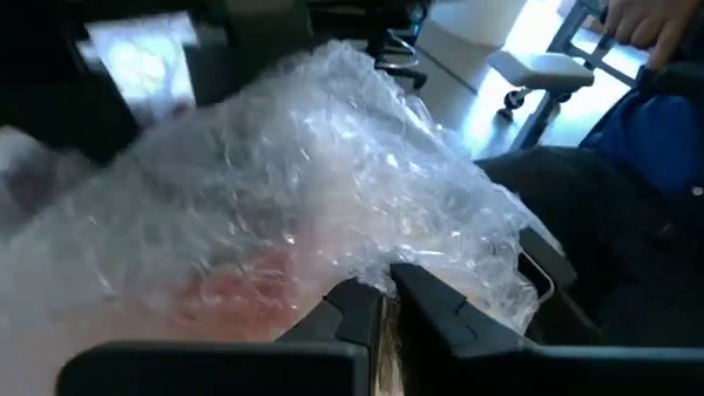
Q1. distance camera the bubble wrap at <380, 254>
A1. ~10.5 centimetres

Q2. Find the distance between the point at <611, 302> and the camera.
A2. ~50.0 centimetres

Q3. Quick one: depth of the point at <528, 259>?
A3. ~22.0 centimetres

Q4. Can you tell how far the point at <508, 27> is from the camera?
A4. ~235.3 centimetres

